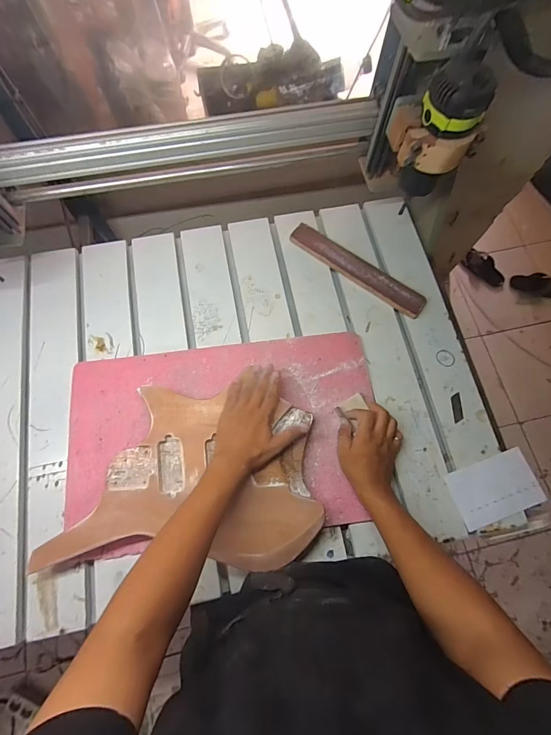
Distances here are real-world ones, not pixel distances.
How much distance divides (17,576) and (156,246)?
2.075ft

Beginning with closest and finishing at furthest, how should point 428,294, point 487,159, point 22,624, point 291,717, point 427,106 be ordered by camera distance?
point 291,717, point 427,106, point 22,624, point 428,294, point 487,159

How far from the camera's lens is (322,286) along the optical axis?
27.53 inches

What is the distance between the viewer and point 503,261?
1.567 meters

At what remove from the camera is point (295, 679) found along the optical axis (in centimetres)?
27.5

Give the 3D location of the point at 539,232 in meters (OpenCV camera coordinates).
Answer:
(1.230, -0.625, 1.598)

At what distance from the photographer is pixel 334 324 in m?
0.679

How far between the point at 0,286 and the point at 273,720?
0.825m

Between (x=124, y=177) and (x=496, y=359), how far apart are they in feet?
5.002

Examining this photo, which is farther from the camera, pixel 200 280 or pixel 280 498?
pixel 200 280

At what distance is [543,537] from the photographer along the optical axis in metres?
1.265

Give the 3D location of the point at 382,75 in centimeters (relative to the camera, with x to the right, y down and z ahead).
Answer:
(16.5, -45.0, 52.9)

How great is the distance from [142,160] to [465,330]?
4.791 feet

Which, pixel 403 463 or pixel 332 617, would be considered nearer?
pixel 332 617

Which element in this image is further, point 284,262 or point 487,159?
point 487,159

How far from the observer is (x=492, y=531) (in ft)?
1.865

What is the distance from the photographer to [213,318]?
26.77 inches

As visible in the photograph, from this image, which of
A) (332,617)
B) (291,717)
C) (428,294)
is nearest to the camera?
(291,717)

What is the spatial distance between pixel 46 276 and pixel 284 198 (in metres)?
0.592

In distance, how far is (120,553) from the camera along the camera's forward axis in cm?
54.2

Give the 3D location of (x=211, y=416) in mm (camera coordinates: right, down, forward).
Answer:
(-106, 81, 568)

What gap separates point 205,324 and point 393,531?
47.6cm

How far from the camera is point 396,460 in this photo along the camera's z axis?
1.986 feet
